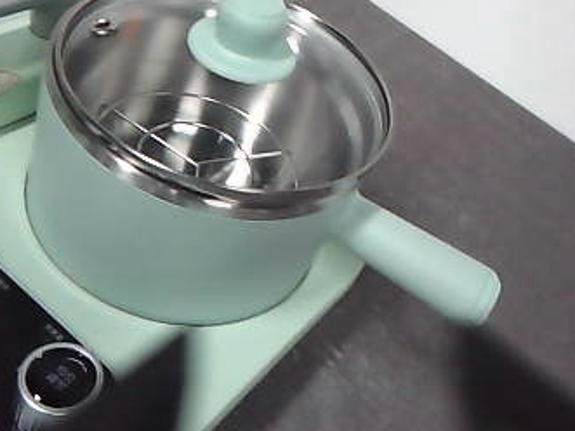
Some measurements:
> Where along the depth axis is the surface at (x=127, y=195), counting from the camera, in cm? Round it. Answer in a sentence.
The surface at (x=127, y=195) has a depth from the camera of 32 cm.
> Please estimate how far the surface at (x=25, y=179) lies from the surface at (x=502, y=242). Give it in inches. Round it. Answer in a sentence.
Between the surface at (x=25, y=179) and the surface at (x=502, y=242), the distance is 14 in.
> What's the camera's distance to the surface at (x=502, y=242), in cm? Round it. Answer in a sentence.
From the viewpoint of this photo, the surface at (x=502, y=242) is 58 cm away.
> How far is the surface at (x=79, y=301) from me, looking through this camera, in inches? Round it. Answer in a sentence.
The depth of the surface at (x=79, y=301) is 14 in.
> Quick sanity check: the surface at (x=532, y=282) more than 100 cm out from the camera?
no
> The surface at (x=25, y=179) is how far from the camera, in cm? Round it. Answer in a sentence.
The range from the camera to the surface at (x=25, y=179) is 40 cm.
